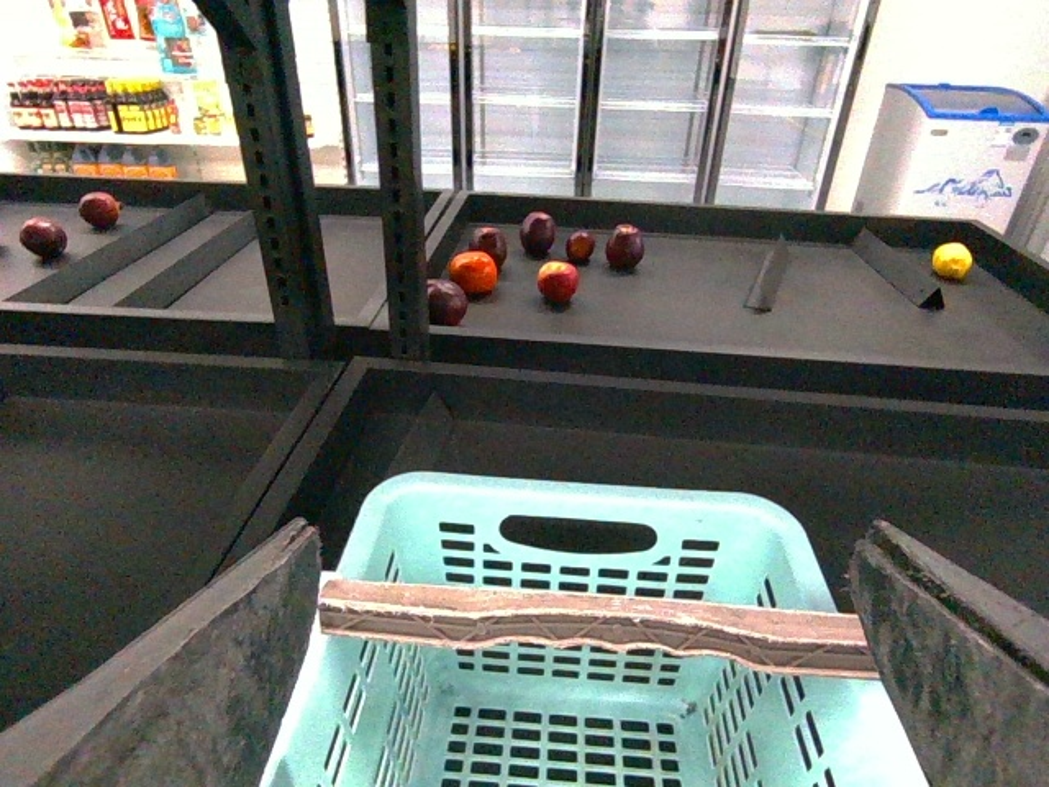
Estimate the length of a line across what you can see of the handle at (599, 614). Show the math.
Physical size ≈ 1.8 cm
Edge pixels: (597, 646), (601, 596)
Apparent size = √((601 − 597)² + (646 − 596)²) = 50 px
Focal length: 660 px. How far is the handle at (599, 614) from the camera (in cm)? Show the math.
Distance from the camera = focal length × physical size ÷ apparent size = 660 × 1.8 ÷ 50 = 23.8 cm
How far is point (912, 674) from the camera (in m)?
0.075
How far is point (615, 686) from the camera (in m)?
0.506
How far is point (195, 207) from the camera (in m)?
1.577
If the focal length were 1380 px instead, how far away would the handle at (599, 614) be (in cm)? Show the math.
Distance from the camera = focal length × physical size ÷ apparent size = 1380 × 1.8 ÷ 50 = 49.7 cm
